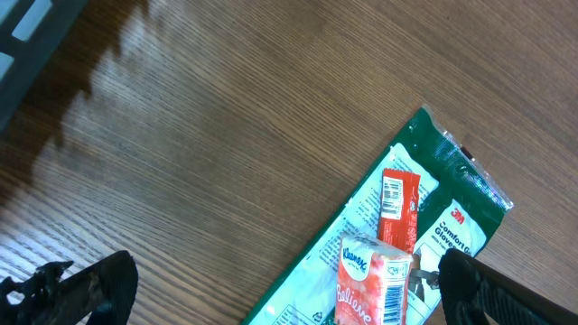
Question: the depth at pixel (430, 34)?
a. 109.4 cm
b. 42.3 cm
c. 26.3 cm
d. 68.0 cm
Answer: c.

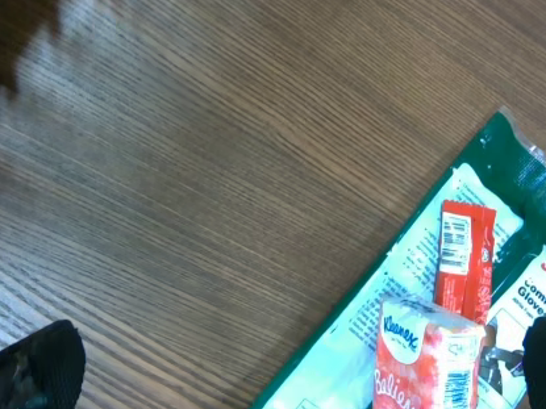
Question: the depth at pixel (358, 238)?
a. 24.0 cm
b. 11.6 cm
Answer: a.

